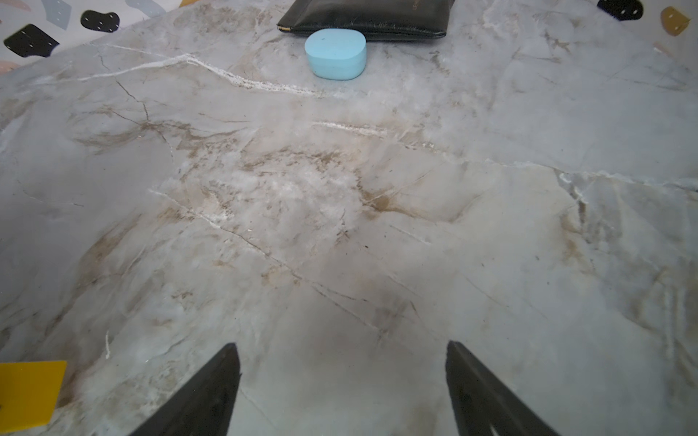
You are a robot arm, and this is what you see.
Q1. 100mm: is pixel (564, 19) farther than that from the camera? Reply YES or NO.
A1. YES

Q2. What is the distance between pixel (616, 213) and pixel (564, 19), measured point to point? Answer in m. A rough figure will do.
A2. 0.19m

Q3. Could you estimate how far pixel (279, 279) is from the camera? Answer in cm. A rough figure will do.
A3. 17cm

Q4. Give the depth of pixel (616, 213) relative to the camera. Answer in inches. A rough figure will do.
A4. 6in

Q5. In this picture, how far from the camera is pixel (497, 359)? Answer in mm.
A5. 140mm

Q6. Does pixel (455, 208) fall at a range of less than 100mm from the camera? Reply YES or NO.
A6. NO

